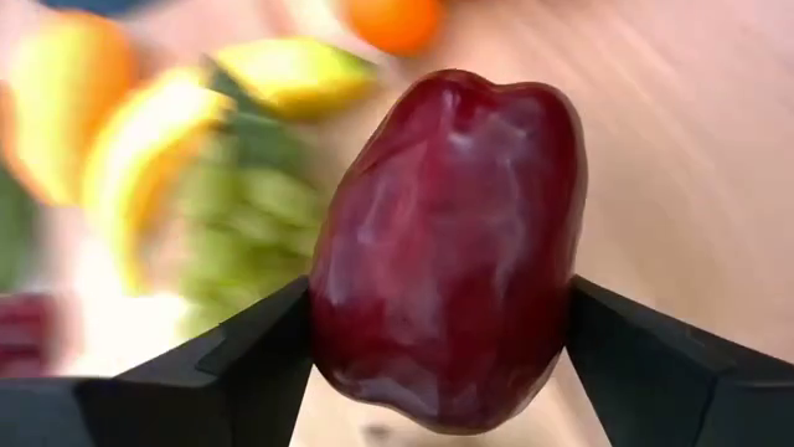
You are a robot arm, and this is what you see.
The width across the dark maroon apple at (444, 252) works out to 5.3 centimetres.
The dark maroon apple at (444, 252) has a depth from the camera of 7.4 centimetres.
